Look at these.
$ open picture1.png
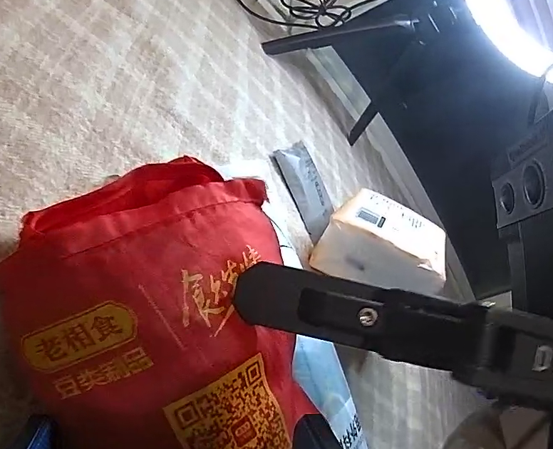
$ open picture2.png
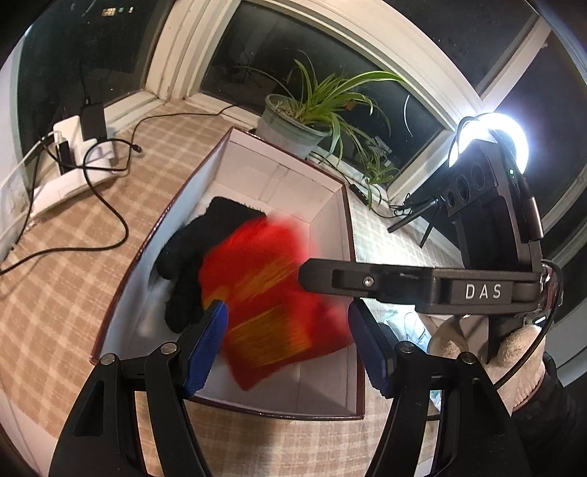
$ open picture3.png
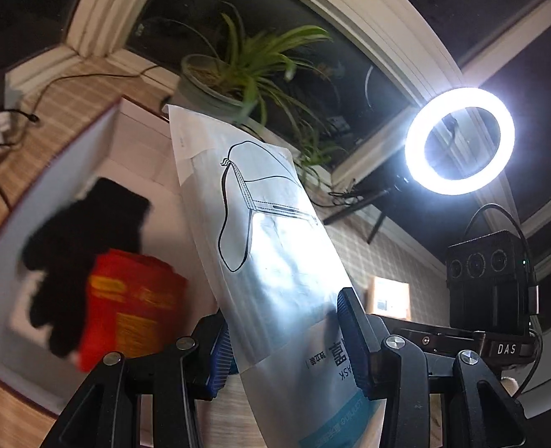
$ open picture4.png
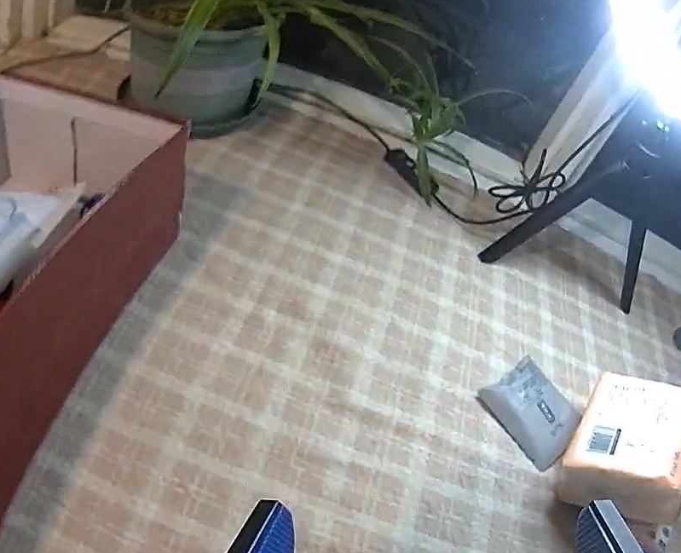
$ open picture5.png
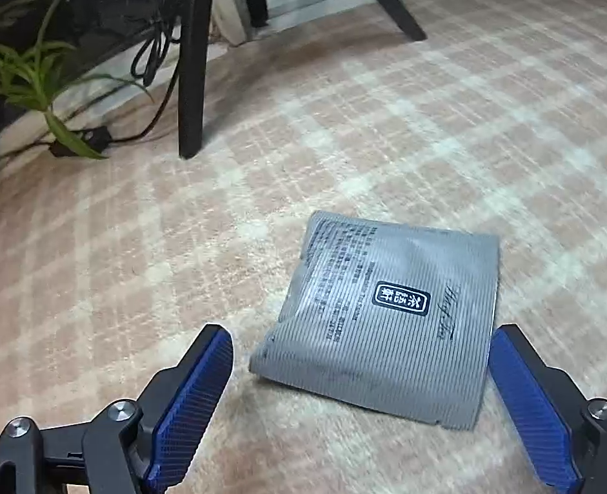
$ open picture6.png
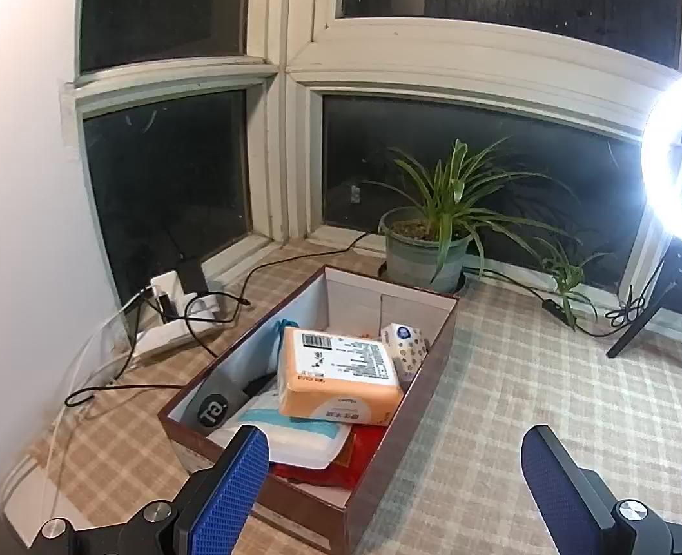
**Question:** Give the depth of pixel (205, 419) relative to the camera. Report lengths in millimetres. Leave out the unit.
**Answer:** 362

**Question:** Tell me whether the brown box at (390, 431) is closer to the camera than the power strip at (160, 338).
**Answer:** yes

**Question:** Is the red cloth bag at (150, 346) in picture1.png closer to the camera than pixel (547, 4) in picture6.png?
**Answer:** yes

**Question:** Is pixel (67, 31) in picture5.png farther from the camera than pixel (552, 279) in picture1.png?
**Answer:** yes

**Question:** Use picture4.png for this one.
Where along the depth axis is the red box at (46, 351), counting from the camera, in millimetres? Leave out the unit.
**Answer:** 243

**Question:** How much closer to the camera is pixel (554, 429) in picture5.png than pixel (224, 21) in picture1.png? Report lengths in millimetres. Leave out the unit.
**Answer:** 294

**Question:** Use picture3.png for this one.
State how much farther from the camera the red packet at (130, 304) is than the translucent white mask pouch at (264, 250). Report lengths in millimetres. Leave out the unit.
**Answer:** 68

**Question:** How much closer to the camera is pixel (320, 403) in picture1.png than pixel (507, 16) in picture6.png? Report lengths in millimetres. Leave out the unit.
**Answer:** 295

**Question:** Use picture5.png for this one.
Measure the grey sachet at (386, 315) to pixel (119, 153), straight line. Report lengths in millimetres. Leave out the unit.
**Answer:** 211

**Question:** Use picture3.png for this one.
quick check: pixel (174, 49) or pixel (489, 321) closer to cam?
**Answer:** pixel (489, 321)

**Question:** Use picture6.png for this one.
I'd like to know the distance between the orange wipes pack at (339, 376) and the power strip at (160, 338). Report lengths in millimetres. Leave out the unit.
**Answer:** 294

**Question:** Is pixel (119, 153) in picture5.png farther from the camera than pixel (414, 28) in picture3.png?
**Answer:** no

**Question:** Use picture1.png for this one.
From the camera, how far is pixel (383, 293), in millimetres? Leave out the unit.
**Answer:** 117

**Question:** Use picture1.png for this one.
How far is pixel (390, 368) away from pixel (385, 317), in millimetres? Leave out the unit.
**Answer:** 297

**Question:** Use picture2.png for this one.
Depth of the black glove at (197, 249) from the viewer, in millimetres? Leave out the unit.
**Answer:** 234

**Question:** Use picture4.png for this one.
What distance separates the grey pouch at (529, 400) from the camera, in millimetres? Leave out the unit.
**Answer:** 356

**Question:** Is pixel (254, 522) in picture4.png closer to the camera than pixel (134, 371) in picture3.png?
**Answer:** no

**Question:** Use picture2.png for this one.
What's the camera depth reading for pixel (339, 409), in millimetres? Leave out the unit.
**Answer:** 146

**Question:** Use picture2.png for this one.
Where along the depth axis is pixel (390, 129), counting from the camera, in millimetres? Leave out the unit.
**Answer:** 508

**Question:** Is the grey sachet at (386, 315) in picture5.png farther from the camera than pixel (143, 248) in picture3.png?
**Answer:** no

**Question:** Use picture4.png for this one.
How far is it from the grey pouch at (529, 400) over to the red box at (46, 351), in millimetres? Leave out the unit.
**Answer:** 319

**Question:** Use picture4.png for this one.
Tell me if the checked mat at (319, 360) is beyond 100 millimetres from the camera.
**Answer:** yes

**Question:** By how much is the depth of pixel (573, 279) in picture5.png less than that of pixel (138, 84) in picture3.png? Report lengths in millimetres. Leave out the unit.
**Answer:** 298

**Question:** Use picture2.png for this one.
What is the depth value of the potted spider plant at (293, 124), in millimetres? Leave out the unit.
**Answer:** 365

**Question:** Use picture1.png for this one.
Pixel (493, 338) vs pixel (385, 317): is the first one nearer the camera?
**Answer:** yes

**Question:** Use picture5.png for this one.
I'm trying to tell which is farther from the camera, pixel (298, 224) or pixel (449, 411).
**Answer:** pixel (298, 224)

